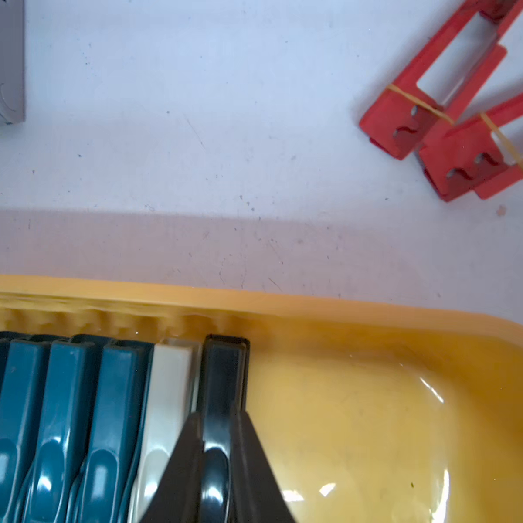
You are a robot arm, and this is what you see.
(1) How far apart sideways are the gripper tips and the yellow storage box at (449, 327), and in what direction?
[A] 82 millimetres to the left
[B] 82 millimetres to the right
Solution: [B]
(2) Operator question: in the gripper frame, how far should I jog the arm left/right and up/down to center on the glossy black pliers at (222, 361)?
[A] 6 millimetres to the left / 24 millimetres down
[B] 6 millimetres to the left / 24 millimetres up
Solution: [A]
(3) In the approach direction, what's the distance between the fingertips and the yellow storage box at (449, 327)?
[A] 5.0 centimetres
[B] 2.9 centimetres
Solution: [B]
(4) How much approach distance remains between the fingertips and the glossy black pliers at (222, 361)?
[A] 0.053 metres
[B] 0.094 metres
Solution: [A]
